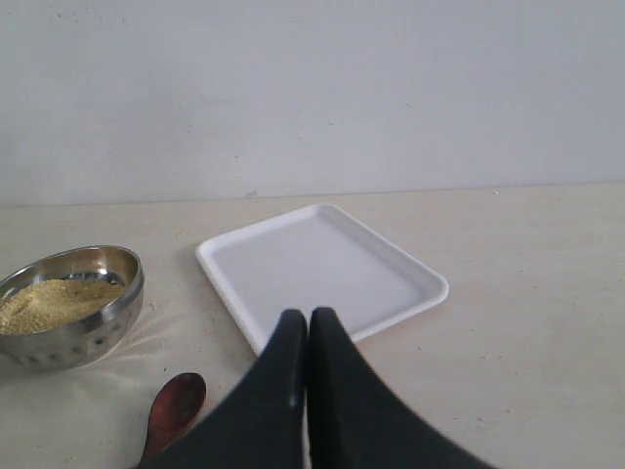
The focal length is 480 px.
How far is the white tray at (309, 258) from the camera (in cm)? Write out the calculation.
True span: about 19.7 cm
Opposite edges: (227, 308), (401, 250)
Span in the image = sqrt((401 - 227)^2 + (308 - 250)^2) = 183 px
Depth = focal length * true span / span in the image = 480 * 19.7 / 183 = 51.7 cm
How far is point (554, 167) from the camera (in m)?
0.632
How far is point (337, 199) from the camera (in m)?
0.687
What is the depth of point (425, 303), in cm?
44.7
